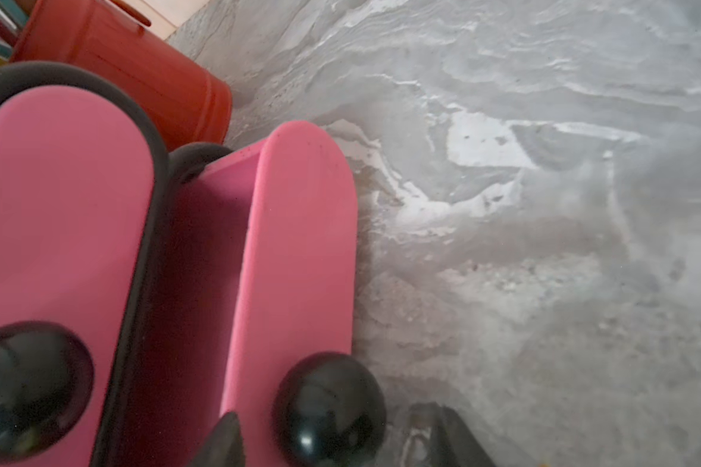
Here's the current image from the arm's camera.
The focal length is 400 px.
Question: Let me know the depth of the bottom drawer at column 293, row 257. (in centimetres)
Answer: around 13.0 centimeters

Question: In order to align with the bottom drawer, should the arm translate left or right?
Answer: left

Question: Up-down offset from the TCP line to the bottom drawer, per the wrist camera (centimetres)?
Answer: 1.6 centimeters up

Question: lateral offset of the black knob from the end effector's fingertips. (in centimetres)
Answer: 0.4 centimeters to the left

